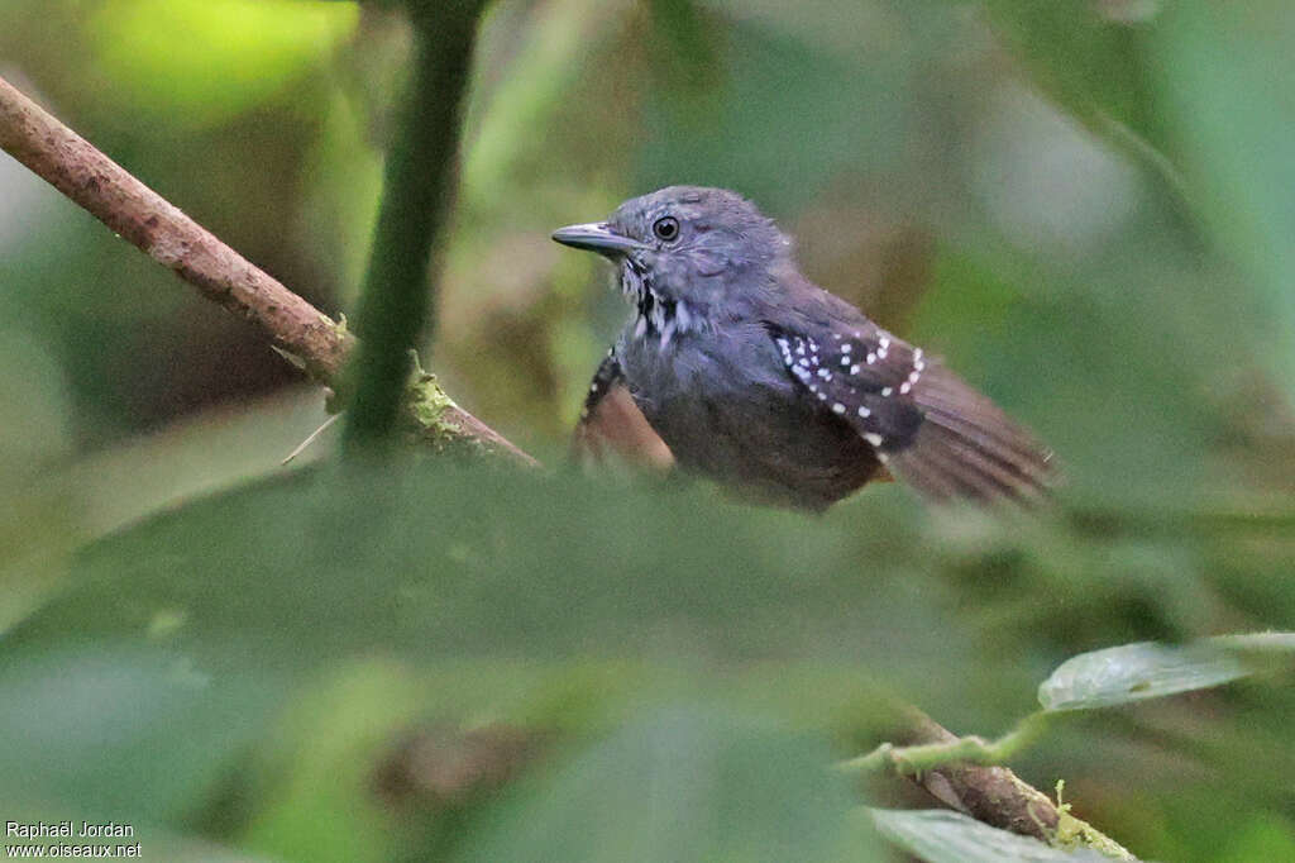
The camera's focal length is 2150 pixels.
What's the camera depth reading for the bird near <783, 368>? I need it in inches. Roughly is fine. Say it as you would aloud. Answer: Thirteen inches.
